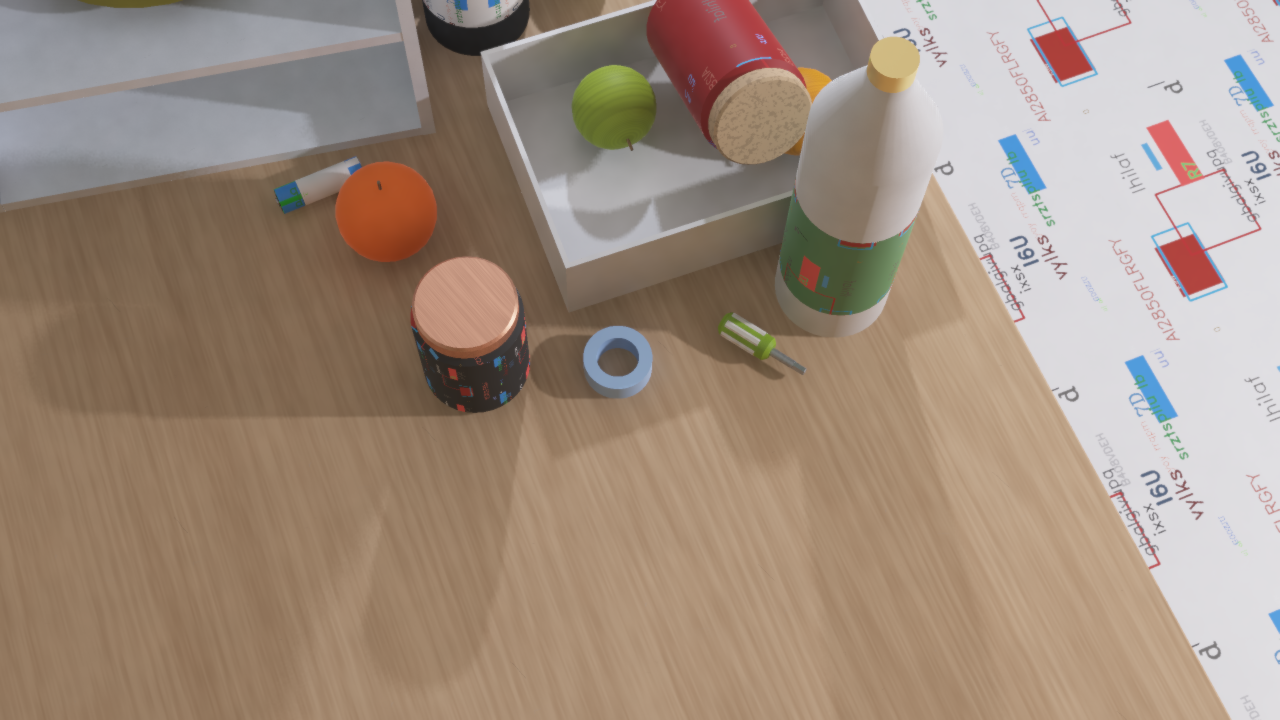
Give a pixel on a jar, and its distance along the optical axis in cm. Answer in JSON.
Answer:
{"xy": [731, 76], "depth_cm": 115.9}

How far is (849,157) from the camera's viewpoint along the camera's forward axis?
101.2cm

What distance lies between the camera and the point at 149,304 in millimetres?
1234

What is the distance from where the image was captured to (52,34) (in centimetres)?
116.4

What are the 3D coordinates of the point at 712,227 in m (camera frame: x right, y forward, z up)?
(0.054, 1.195, 0.099)

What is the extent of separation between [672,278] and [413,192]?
210 mm

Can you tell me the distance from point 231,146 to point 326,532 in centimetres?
33.3

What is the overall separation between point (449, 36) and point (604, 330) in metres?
0.293

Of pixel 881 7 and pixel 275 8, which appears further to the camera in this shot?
pixel 881 7

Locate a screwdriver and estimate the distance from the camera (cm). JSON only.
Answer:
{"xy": [754, 340], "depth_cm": 120.7}

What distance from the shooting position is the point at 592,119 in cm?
124.3

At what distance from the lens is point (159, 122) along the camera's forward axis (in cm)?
128.7

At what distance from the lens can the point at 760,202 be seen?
1193 mm

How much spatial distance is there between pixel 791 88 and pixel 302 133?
400mm

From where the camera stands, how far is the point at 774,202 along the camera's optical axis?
3.921ft

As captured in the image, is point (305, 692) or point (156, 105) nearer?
point (305, 692)

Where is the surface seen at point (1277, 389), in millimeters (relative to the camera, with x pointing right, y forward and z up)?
(752, 1890, -35)

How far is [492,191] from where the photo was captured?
1.279 meters

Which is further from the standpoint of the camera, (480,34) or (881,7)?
(881,7)
